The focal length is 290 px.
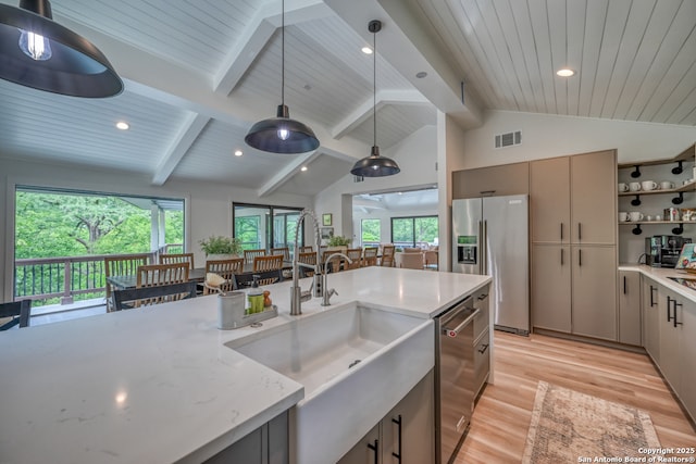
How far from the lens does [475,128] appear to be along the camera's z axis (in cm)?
443

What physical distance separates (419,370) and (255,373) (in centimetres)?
72

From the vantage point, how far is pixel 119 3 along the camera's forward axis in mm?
2514

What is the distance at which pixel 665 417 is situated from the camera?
1.96 m

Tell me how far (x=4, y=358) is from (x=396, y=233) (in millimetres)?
11832

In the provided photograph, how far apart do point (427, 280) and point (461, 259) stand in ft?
6.29

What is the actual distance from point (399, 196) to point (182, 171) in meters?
7.53

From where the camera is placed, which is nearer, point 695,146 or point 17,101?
point 695,146

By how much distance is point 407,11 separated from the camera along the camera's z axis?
2.19 meters

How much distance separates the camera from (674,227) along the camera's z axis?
3197mm

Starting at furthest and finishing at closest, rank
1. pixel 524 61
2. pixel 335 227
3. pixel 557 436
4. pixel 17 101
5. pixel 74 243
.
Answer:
pixel 335 227
pixel 74 243
pixel 17 101
pixel 524 61
pixel 557 436

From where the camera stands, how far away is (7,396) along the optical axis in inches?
26.2

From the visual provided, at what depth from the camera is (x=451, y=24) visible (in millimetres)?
2303

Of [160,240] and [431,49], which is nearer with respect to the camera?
[431,49]

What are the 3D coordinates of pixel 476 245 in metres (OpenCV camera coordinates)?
(1.68, 0.17, 3.73)

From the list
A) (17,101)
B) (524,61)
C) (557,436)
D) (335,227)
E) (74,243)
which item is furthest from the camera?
(335,227)

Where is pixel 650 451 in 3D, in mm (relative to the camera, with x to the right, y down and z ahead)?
(1776, 1288, 1679)

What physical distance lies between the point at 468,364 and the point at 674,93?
2.94 m

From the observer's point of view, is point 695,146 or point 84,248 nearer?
point 695,146

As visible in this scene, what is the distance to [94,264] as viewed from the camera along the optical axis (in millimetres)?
5496

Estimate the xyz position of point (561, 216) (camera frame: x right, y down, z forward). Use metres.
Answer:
(2.53, -0.18, 3.39)

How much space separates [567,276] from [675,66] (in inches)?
84.4

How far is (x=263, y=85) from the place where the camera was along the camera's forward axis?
3943 mm
